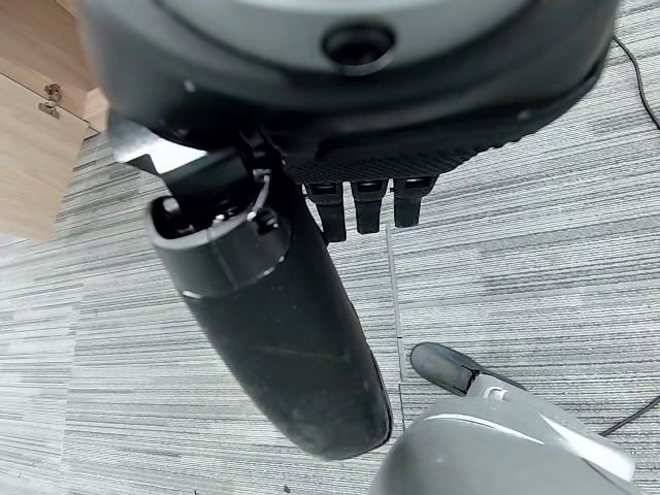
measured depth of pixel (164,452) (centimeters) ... 81.4
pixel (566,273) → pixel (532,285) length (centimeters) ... 5.6
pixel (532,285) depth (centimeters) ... 56.0
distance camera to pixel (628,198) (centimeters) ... 53.1
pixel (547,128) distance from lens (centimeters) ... 60.2
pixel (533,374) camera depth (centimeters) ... 53.6
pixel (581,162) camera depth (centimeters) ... 57.0
